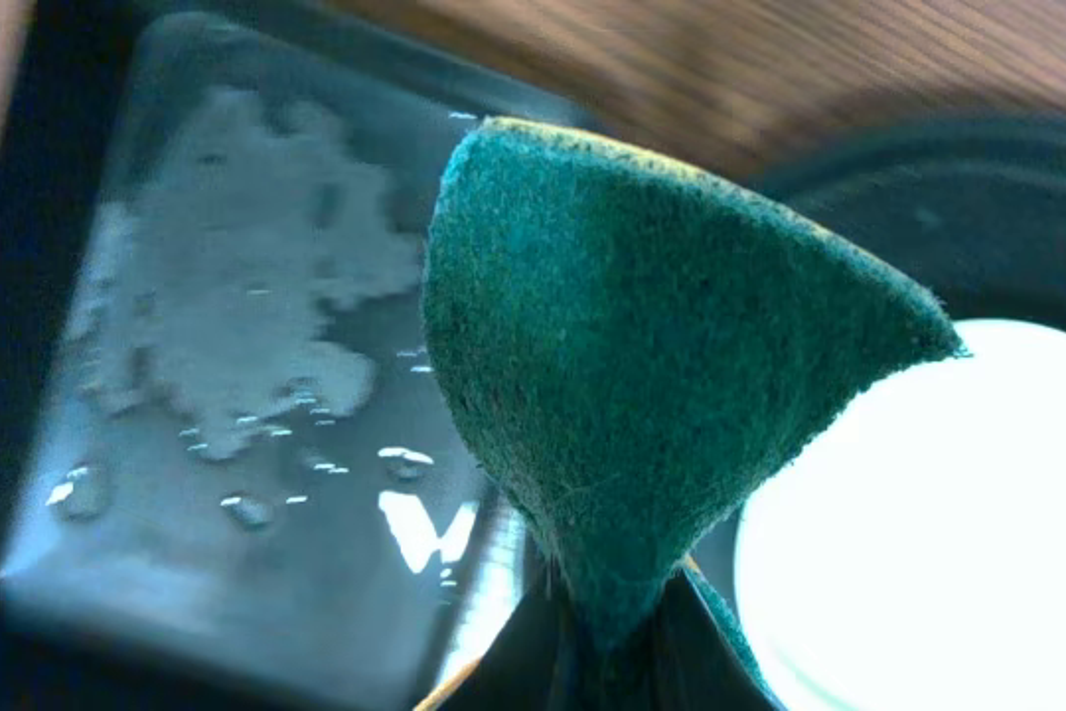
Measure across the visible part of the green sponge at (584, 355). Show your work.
Actual span ≈ 4.7 cm
Endpoints: (471, 451), (769, 201)
Span in the image = √((769 - 471)² + (451 - 201)²) = 389 px
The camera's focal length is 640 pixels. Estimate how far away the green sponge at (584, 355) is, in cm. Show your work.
Depth = focal length · actual span / span in the image = 640 · 4.7 / 389 = 7.7 cm
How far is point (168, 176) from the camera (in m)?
0.239
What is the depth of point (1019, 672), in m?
0.282
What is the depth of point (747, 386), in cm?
7.1
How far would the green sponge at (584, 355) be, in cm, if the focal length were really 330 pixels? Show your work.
Depth = focal length · actual span / span in the image = 330 · 4.7 / 389 = 4.0 cm
